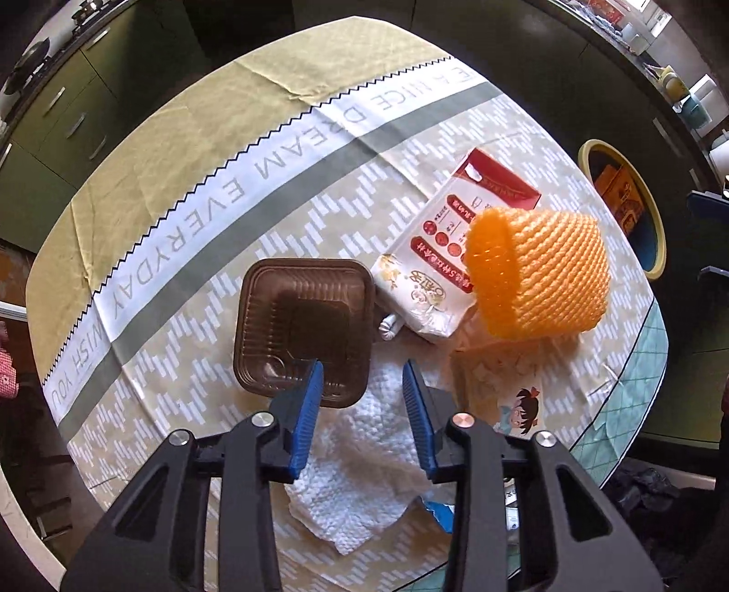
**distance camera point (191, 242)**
approximately 16.5 cm

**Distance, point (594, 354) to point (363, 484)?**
approximately 19.7 cm

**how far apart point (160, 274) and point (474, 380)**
approximately 21.3 cm

